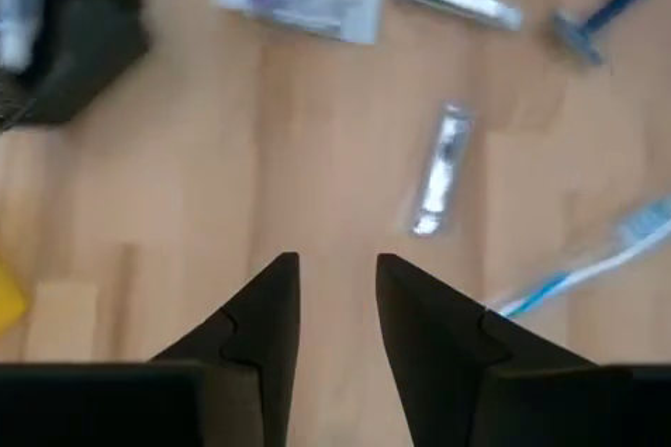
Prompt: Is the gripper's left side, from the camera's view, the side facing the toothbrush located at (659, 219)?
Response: No.

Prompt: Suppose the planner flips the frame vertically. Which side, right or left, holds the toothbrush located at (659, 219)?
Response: Right.

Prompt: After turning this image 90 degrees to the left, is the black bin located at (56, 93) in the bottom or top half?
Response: Bottom.

